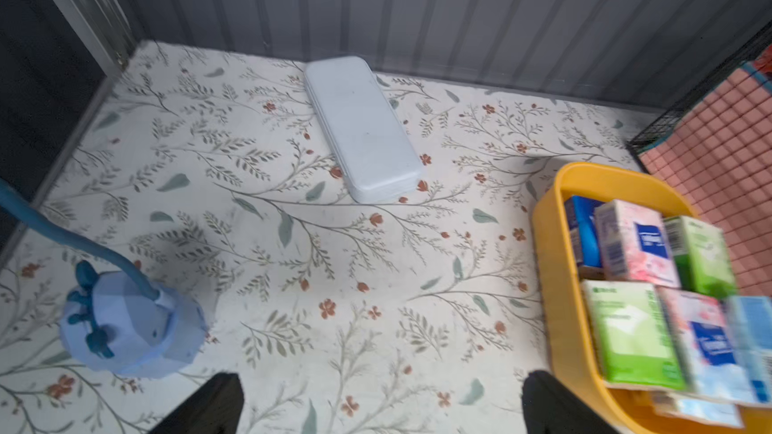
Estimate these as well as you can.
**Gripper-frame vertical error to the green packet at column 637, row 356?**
down by 9.5cm

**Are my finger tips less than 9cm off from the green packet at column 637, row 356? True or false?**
false

